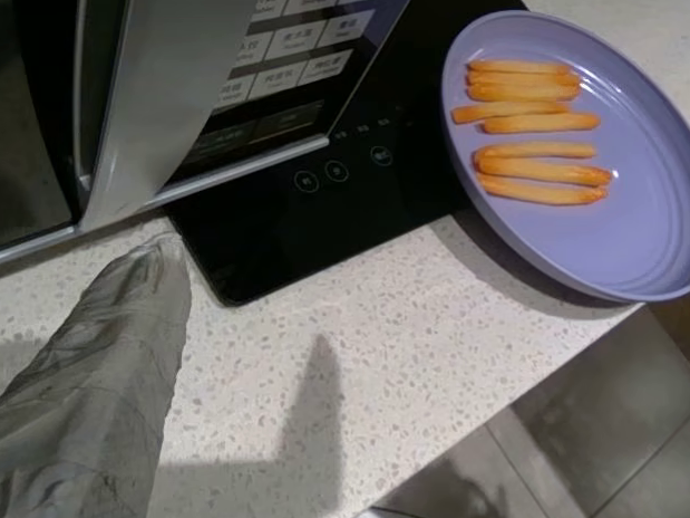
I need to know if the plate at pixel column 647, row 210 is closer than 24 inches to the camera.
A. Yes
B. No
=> A
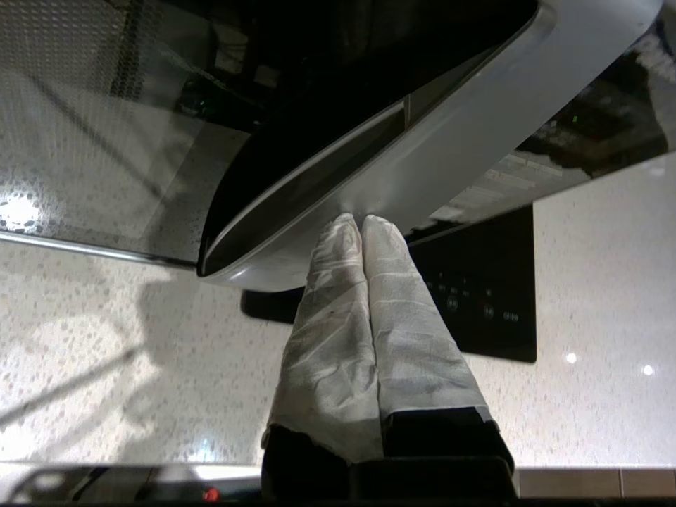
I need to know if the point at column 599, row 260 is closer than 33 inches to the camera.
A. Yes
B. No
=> A
